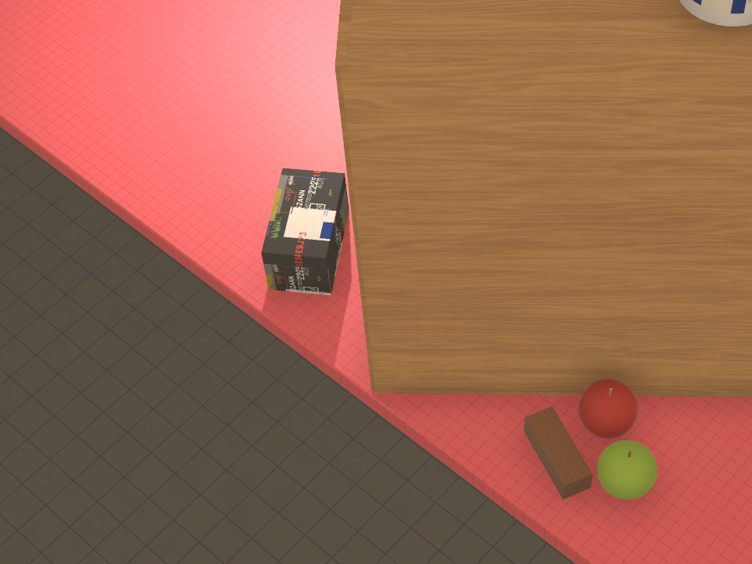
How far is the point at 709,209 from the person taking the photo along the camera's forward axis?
1318 mm

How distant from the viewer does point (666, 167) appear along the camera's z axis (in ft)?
4.178

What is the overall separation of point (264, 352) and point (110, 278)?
0.329 m

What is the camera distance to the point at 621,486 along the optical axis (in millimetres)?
1472

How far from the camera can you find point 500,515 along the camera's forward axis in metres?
2.304

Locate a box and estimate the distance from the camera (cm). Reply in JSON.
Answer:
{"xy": [305, 231], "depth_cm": 164.6}

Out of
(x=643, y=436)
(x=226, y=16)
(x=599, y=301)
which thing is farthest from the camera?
(x=226, y=16)

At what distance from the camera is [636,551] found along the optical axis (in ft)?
4.839

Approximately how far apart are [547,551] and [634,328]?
2.848ft

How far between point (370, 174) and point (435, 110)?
0.336 feet

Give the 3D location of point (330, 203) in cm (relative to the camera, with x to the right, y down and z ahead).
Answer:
(-5.1, -8.9, 166.8)

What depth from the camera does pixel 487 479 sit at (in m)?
1.532

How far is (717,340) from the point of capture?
1.486m

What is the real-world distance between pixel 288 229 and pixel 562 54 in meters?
0.536

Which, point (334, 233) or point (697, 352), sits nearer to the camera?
point (697, 352)

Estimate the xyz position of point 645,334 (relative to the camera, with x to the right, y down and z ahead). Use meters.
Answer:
(0.271, 0.053, 1.483)

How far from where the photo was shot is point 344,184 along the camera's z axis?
1.698 m

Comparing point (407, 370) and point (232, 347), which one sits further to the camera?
point (232, 347)
